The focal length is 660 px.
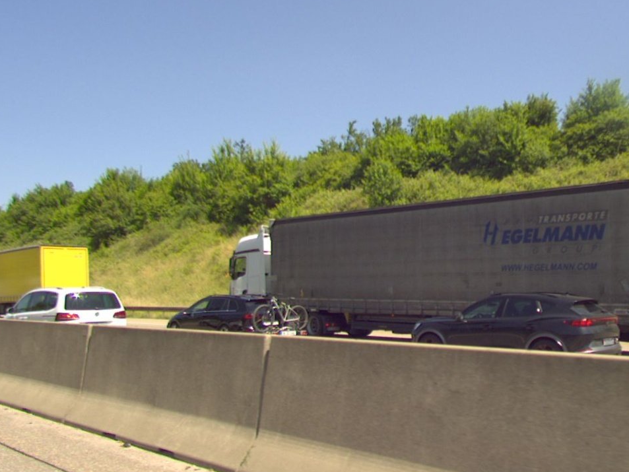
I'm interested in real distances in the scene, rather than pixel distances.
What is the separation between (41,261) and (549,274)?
3137cm

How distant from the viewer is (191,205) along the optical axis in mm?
67836

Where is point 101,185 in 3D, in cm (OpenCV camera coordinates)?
(-2438, -561, 8177)

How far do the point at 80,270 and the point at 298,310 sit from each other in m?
24.9

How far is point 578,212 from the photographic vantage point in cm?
1448

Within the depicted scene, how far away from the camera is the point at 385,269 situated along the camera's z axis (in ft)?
62.5

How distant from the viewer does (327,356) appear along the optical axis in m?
15.9

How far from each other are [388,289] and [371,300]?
75cm

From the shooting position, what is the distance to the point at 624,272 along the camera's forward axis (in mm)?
13571

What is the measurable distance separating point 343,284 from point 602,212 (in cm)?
866

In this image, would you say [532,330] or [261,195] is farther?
[261,195]

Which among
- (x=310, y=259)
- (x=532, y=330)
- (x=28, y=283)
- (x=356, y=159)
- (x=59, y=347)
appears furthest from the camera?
(x=356, y=159)

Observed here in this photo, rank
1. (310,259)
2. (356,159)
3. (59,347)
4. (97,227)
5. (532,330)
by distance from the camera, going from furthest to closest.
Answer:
(97,227) → (356,159) → (310,259) → (532,330) → (59,347)

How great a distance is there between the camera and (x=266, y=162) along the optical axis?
2344 inches

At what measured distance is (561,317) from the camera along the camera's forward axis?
11211 mm

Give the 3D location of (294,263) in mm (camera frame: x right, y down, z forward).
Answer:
(-605, 889, 22248)

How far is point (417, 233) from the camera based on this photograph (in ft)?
59.8

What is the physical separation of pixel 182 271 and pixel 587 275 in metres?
43.3

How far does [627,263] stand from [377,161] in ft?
129

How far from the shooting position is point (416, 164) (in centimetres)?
4820

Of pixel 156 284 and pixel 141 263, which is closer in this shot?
pixel 156 284

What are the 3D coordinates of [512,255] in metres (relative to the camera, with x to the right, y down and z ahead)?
(4.87, 0.45, 15.72)

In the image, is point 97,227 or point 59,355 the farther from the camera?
point 97,227
